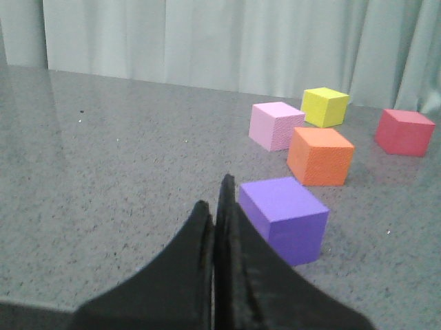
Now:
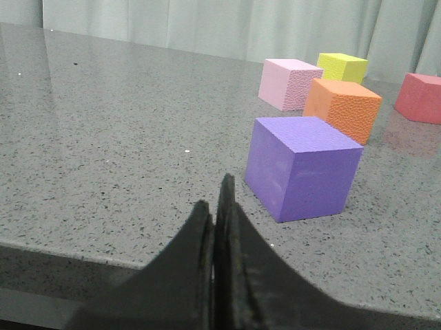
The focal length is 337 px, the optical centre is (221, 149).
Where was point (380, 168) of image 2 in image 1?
[354, 211]
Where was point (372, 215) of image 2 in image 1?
[343, 261]
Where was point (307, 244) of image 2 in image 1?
hidden
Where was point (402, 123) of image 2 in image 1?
[380, 157]
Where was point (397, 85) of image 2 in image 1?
[380, 111]
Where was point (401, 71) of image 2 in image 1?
[383, 97]
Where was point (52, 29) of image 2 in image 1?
[56, 70]
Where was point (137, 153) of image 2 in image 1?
[142, 210]
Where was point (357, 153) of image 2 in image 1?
[324, 216]
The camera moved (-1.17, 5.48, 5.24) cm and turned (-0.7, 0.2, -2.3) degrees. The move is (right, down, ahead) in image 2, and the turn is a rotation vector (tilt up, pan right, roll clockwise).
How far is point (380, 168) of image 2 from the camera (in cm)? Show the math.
Match in image 1: (354, 211)
Lens distortion: small
Corrected for the turn = (354, 211) rotated by (0.7, -0.2, 2.3) degrees = (350, 212)
Disparity in y = 212 − 168 = 44 px
Pixels from centre = 212 − 149 = 63 px
Depth = (focal length × move down − pixels from centre × move ahead) / disparity = (337 × 5.48 − 63 × 5.24) / 44 = (1846.76 − 330.12) / 44 = 1516.64 / 44 = 34.5 cm
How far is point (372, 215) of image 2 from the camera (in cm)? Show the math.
Match in image 1: (343, 261)
Lens distortion: small
Corrected for the turn = (343, 261) rotated by (0.7, -0.2, 2.3) degrees = (337, 261)
Disparity in y = 261 − 215 = 46 px
Pixels from centre = 261 − 149 = 112 px
Depth = (focal length × move down − pixels from centre × move ahead) / disparity = (337 × 5.48 − 112 × 5.24) / 46 = (1846.76 − 586.88) / 46 = 1259.88 / 46 = 27.4 cm
